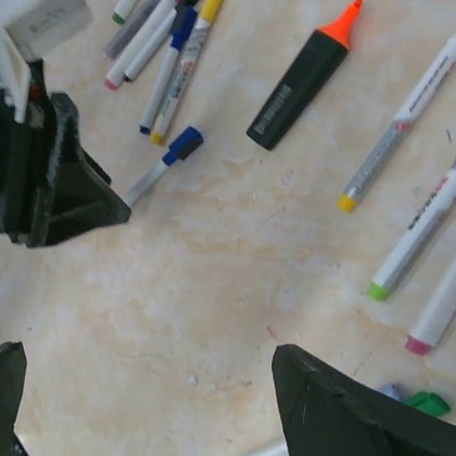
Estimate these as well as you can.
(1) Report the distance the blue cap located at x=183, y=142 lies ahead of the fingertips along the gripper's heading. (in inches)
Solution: 9.1
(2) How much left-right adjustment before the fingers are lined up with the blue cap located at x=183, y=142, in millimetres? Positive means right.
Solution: +20
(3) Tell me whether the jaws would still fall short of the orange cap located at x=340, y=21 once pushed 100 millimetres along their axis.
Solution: Yes.
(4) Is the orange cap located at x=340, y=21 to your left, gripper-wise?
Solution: No.
